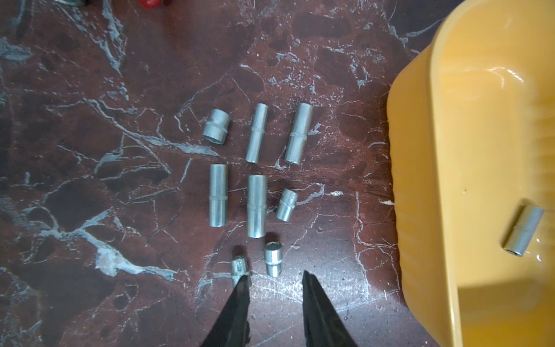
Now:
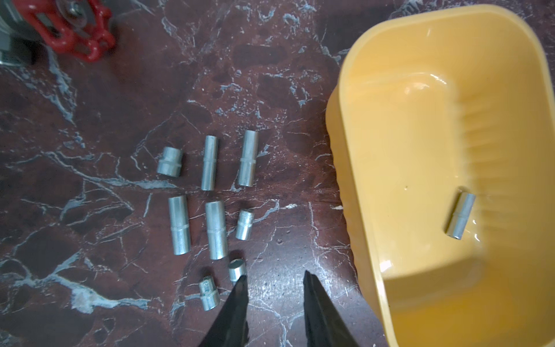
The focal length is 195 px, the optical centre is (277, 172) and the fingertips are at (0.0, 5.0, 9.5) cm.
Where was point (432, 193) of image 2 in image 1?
[492, 201]
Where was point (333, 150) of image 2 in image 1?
[392, 138]
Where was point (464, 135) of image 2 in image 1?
[537, 142]
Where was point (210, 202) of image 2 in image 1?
[254, 175]
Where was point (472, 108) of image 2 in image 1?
[550, 113]
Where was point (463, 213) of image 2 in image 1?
[527, 227]
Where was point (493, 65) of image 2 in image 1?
out of view
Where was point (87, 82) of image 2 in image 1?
[138, 31]
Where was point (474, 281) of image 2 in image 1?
[529, 305]
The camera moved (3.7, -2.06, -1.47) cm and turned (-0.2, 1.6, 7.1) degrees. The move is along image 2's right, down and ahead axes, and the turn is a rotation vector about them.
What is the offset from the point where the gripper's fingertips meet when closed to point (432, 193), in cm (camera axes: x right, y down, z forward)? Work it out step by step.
Match in image 1: (492, 201)
Lens distortion: small
Without the rotation = (492, 201) rotated by (0.2, -1.6, -7.1) degrees = (482, 174)
Shift in x = 482 - 432 = 50 px
Pixels from centre = 482 - 277 = 205 px
Depth = (focal length × move right - pixels from centre × move ahead) / shift = (195 × 3.7 - 205 × (-1.47)) / 50 = (721.5 - (-301.35)) / 50 = 1022.85 / 50 = 20.5 cm
Right of the camera ≈ 16.4 cm
Down from the camera ≈ 2.0 cm
Offset = (right, down, depth) - fingertips = (16.4, 2.0, 20.5) - (0.0, 5.0, 9.5) = (16.4, -3.0, 11.0) cm
Would closing now pinch that exact spot? no
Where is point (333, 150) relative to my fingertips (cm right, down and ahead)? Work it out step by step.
Match in image 1: (392, 138)
Lens distortion: small
Without the rotation = (392, 138) rotated by (0.2, -1.6, -7.1) degrees = (380, 124)
Shift in x = 380 - 333 = 47 px
Pixels from centre = 380 - 277 = 103 px
Depth = (focal length × move right - pixels from centre × move ahead) / shift = (195 × 3.7 - 103 × (-1.47)) / 47 = (721.5 - (-151.41)) / 47 = 872.91 / 47 = 18.6 cm
Right of the camera = (x - centre x) × depth / focal length = (333 - 277) × 18.6 / 195 = 5.3 cm
Down from the camera = (y - centre y) × depth / focal length = (150 - 172) × 18.6 / 195 = -2.1 cm
Offset = (right, down, depth) - fingertips = (5.3, -2.1, 18.6) - (0.0, 5.0, 9.5) = (5.3, -7.1, 9.1) cm
Would closing now pinch that exact spot? no
